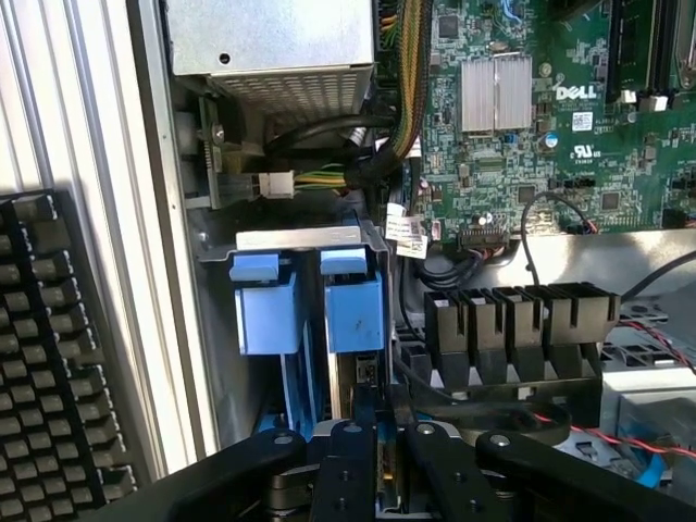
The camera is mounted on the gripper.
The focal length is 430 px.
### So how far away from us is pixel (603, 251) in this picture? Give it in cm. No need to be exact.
It's 31 cm away.

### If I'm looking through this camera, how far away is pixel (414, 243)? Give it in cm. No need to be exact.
The camera is 24 cm from pixel (414, 243).

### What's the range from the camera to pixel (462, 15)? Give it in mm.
Maybe 265 mm.

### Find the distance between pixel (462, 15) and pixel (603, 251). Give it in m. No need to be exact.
They're about 0.19 m apart.

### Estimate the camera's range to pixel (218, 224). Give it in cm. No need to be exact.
18 cm from the camera.

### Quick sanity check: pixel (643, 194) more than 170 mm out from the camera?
Yes.

